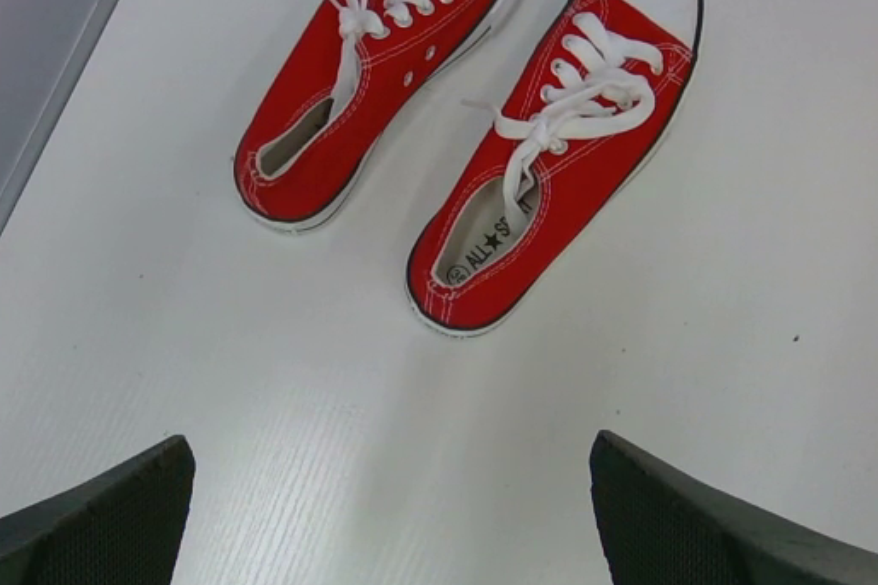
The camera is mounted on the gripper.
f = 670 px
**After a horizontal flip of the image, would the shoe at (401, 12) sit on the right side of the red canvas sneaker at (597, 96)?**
yes

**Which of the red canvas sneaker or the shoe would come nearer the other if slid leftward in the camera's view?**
the red canvas sneaker

